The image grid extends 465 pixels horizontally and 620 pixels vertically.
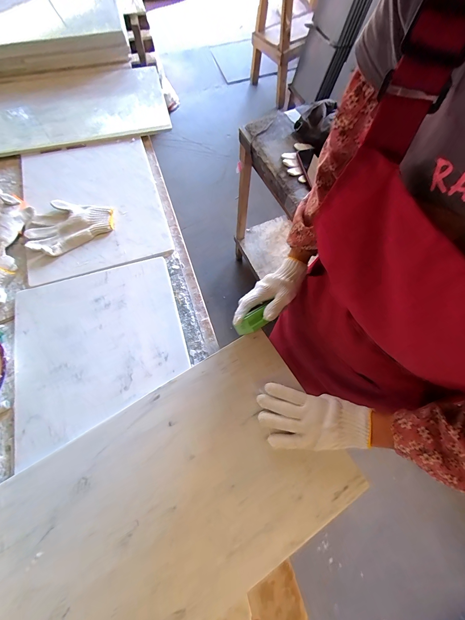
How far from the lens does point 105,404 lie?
44.3cm

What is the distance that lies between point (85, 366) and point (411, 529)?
1.495 meters

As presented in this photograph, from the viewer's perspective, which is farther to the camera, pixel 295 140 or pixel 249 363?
pixel 295 140

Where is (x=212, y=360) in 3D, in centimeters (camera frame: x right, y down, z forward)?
(-3.7, 9.1, 46.8)

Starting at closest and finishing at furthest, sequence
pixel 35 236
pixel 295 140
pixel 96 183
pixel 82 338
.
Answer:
pixel 82 338
pixel 35 236
pixel 96 183
pixel 295 140

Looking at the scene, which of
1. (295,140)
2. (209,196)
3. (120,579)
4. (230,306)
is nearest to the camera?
(120,579)

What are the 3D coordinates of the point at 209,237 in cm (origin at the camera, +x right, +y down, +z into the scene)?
(-14.9, -47.5, 169.8)

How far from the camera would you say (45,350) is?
482mm

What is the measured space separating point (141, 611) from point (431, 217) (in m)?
0.556

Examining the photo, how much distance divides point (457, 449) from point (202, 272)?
56.38 inches

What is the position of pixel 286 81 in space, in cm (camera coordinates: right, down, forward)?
(42.0, -177.2, 200.4)

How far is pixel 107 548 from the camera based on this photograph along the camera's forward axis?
0.366 metres

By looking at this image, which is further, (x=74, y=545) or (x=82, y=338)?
(x=82, y=338)

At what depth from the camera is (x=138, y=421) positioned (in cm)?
42.7

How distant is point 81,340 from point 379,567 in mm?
1444

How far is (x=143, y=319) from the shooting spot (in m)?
0.508

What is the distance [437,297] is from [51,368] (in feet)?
1.860

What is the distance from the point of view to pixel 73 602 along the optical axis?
345 mm

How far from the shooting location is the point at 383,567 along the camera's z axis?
1055 millimetres

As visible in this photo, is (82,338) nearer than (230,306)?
Yes

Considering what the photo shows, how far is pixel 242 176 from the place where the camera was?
3.285ft

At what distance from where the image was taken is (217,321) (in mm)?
1391

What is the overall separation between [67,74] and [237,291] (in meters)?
1.133
